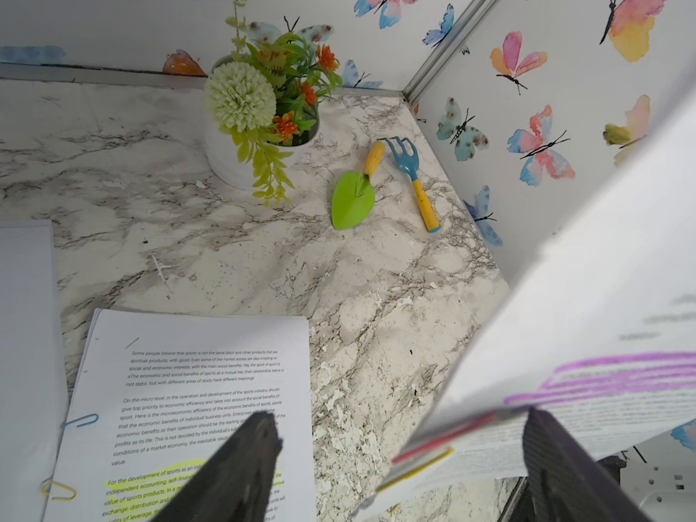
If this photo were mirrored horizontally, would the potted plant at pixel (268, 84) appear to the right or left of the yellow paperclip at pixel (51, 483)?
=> Left
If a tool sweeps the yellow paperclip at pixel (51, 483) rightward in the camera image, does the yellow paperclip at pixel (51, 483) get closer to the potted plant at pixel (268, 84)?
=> Yes
